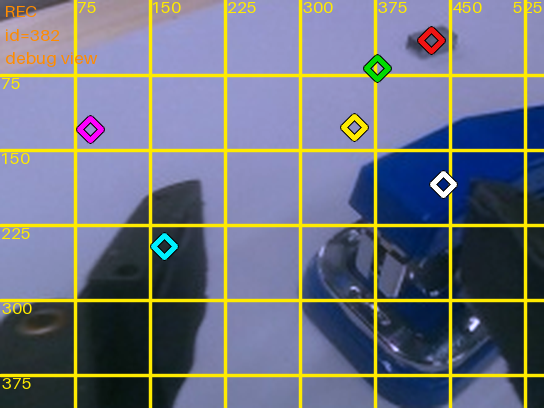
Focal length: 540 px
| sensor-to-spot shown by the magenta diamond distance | 232 millimetres |
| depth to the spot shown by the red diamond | 272 millimetres |
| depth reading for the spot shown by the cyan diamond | 82 millimetres |
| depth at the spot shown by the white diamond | 127 millimetres |
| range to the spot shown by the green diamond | 267 millimetres |
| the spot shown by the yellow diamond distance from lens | 234 millimetres |
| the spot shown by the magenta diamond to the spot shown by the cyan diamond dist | 166 millimetres |
